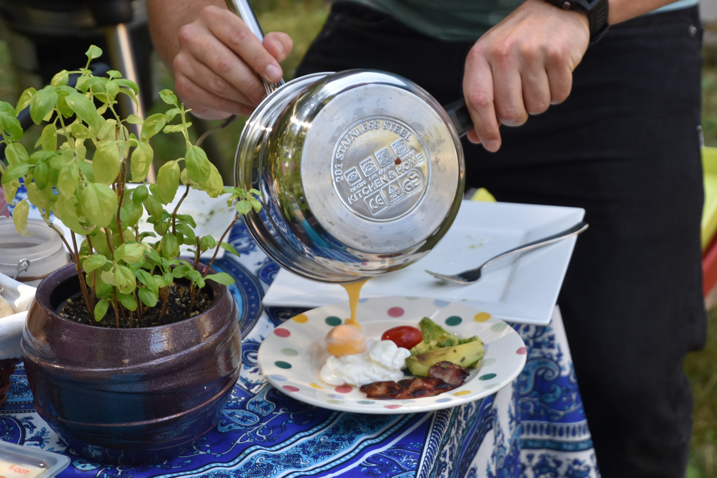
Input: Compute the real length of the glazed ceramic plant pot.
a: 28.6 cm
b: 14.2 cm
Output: b
